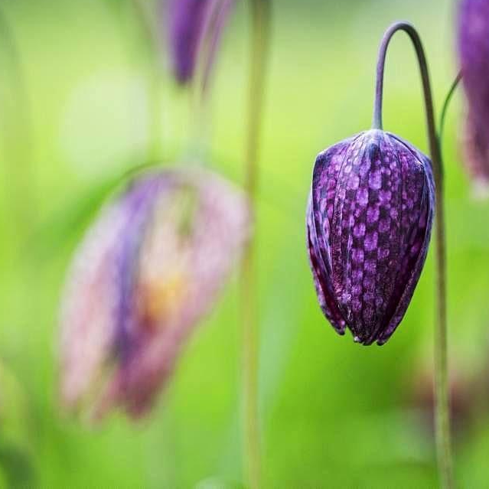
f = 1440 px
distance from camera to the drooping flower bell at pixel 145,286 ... 22 centimetres.
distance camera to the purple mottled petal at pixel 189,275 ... 22 centimetres.
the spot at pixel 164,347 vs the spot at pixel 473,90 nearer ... The spot at pixel 473,90.
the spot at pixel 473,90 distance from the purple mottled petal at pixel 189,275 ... 6 centimetres.
